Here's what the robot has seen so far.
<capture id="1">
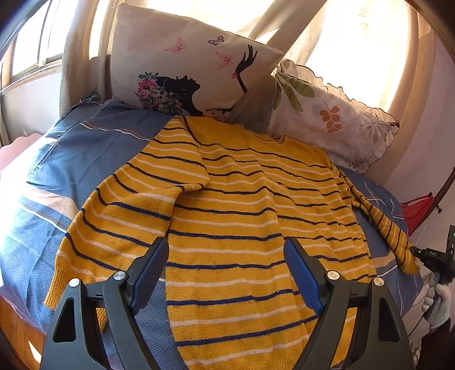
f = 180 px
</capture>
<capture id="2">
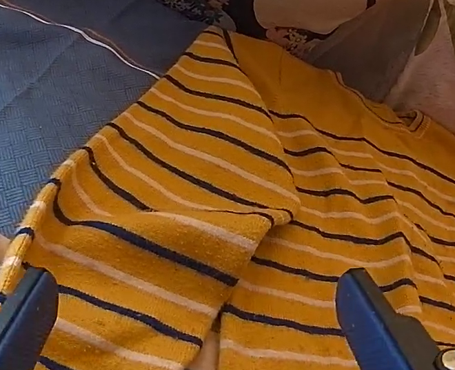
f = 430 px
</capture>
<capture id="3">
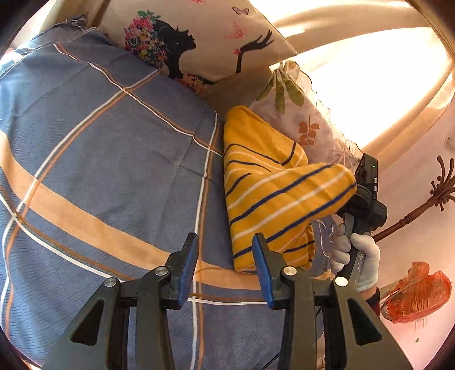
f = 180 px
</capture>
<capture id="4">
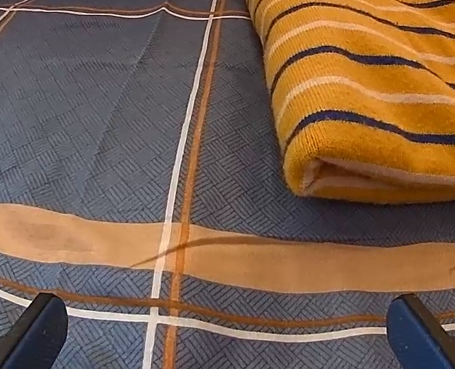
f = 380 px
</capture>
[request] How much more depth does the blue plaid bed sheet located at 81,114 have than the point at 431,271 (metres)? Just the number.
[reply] 0.040
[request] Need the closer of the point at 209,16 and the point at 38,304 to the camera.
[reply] point at 38,304
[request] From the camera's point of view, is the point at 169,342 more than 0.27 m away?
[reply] No.
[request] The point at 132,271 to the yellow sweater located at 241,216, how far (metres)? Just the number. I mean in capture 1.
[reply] 0.180
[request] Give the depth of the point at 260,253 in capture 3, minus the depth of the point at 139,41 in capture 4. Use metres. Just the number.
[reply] -0.157
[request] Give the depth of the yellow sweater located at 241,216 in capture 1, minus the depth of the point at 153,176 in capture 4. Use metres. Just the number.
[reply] 0.060
